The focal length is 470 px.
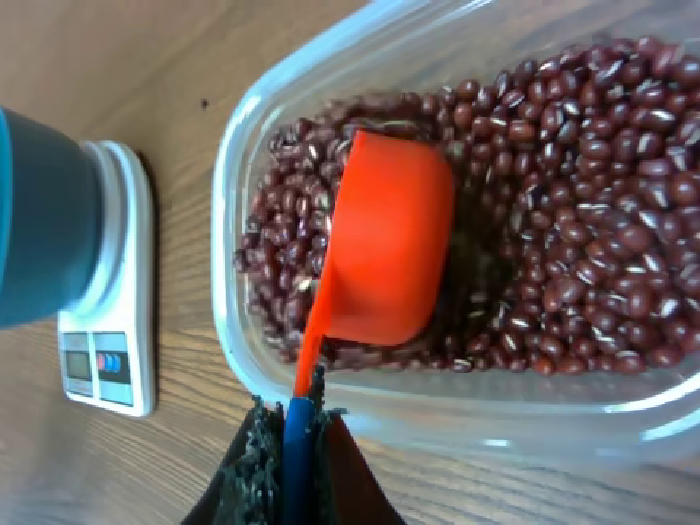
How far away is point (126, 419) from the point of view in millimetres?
367

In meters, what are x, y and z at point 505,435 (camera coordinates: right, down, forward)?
(0.033, 0.037, 0.106)

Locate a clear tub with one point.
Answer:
(486,423)

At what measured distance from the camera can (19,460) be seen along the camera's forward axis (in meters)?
0.543

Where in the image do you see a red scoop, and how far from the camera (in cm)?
(388, 255), 11.9 cm

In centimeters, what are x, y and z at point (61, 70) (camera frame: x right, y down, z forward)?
(-35.4, -23.6, 54.7)

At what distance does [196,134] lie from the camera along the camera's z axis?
13.03 inches

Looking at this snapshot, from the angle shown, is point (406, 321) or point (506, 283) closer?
point (406, 321)

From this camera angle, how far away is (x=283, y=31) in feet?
0.907

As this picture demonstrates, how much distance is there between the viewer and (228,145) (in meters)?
0.172

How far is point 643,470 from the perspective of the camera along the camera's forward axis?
0.150 m

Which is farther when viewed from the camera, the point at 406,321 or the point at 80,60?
the point at 80,60

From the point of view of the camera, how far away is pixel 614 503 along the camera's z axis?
0.507ft

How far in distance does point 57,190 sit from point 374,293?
0.269 meters

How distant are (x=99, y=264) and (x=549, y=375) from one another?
30.6 centimetres

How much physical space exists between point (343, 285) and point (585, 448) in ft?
0.202

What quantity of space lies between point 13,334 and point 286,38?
1.891ft

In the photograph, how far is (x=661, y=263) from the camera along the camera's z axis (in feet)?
0.404

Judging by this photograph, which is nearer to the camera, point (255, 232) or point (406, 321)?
point (406, 321)
